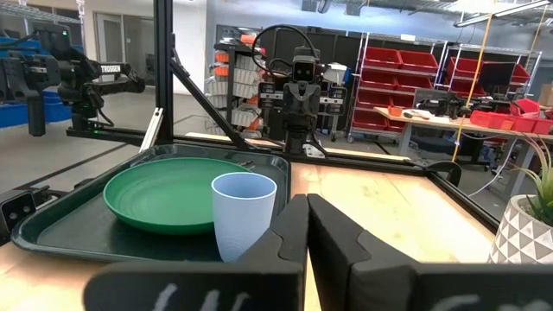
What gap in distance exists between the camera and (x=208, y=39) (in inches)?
185.51

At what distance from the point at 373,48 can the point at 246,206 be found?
13.301 ft

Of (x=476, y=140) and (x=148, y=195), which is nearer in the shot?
(x=148, y=195)

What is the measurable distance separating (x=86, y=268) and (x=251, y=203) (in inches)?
8.12

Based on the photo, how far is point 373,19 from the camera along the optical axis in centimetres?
452.6

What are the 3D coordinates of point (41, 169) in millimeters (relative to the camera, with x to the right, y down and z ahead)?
(-2285, 132, 2672)

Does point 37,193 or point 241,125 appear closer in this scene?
point 37,193

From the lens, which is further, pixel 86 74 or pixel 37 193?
pixel 86 74

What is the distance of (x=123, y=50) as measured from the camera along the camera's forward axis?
4.68m

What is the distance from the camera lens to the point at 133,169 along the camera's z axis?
19.20 inches

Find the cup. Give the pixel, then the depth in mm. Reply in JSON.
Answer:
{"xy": [244, 214], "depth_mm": 313}

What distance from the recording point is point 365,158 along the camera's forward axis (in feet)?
2.58

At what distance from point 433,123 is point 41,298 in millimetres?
2502

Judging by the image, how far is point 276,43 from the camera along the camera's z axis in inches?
154.74

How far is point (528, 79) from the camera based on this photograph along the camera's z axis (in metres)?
3.61

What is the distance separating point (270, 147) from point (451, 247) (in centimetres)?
49.4

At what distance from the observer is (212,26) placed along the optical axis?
4.68 metres

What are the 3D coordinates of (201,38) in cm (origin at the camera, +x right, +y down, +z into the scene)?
(-126.7, -197.3, 466.3)
